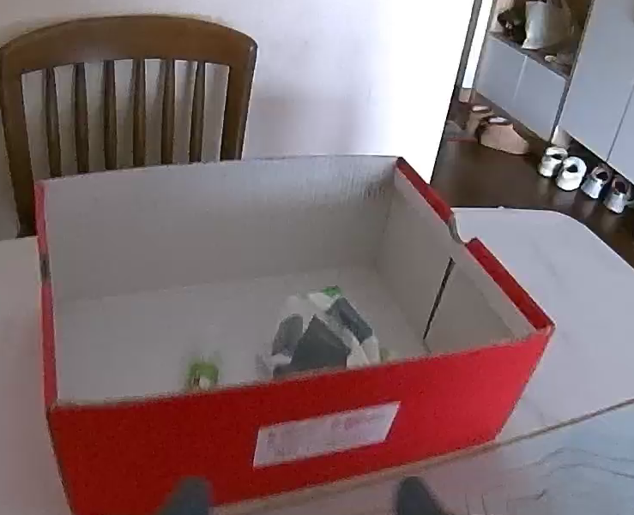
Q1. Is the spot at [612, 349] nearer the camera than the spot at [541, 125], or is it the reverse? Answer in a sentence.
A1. Measured from the camera, the closer of the spot at [612, 349] and the spot at [541, 125] is the spot at [612, 349].

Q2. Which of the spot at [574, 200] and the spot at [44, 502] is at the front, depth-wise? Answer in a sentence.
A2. Between the spot at [574, 200] and the spot at [44, 502], the one more in the foreground is the spot at [44, 502].

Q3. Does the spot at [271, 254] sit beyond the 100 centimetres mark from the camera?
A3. No.

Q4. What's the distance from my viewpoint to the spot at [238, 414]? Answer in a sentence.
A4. By my estimate, the spot at [238, 414] is 29.3 centimetres from the camera.

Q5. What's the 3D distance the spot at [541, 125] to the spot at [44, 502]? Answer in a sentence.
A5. The distance from the spot at [541, 125] to the spot at [44, 502] is 278.7 centimetres.

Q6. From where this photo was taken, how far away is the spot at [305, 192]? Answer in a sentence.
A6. Measured from the camera, the spot at [305, 192] is 48.9 centimetres away.

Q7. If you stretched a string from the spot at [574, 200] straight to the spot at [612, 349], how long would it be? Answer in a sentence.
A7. Between the spot at [574, 200] and the spot at [612, 349], the distance is 218.2 centimetres.

